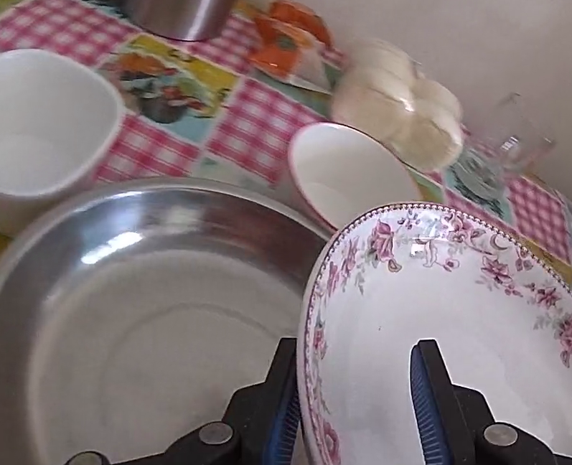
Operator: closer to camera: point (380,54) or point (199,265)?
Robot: Point (199,265)
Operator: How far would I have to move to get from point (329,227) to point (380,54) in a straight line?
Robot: 25.7 cm
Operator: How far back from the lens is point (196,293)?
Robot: 23.5 cm
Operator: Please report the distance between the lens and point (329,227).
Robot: 26.5 cm
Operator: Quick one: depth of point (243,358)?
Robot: 22.6 cm
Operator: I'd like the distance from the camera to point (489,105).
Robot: 60.7 cm
